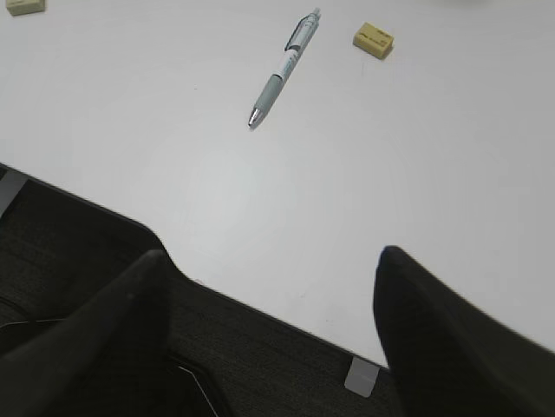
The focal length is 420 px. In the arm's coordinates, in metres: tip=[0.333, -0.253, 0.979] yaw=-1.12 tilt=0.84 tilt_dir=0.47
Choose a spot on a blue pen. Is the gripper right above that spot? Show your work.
Blue pen: pixel (282, 71)
Spot straight below the gripper: (278, 365)
Offset right in the image ≈ 0.008 m
Offset up in the image ≈ 0.227 m
Image right, in the arm's axes = (cos(yaw), sin(yaw)) = (cos(-1.12), sin(-1.12)) = (0.436, -0.900)
Image up, in the arm's axes = (-sin(yaw), cos(yaw)) = (0.900, 0.436)
Move = offset right × image right + offset up × image up = 0.008 × (0.436, -0.900) + 0.227 × (0.900, 0.436) = (0.208, 0.092) m
New position = tip + move = (0.333, -0.253) + (0.208, 0.092) = (0.541, -0.161) m
Length of the move = √(0.208² + 0.092²) = 0.227 m
Lined up (within 0.02 m)? 0.227 ≥ 0.02, so no
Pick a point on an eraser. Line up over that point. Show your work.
Eraser: pixel (373, 39)
Spot straight below the gripper: (278, 365)
Offset right in the image ≈ 0.093 m
Offset up in the image ≈ 0.261 m
Image right, in the arm's axes = (cos(yaw), sin(yaw)) = (cos(-1.12), sin(-1.12)) = (0.436, -0.900)
Image up, in the arm's axes = (-sin(yaw), cos(yaw)) = (0.900, 0.436)
Move = offset right × image right + offset up × image up = 0.093 × (0.436, -0.900) + 0.261 × (0.900, 0.436) = (0.275, 0.030) m
New position = tip + move = (0.333, -0.253) + (0.275, 0.030) = (0.608, -0.223) m
Length of the move = √(0.275² + 0.030²) = 0.277 m
Lined up before the move (within 0.02 m)? 0.277 ≥ 0.02, so no
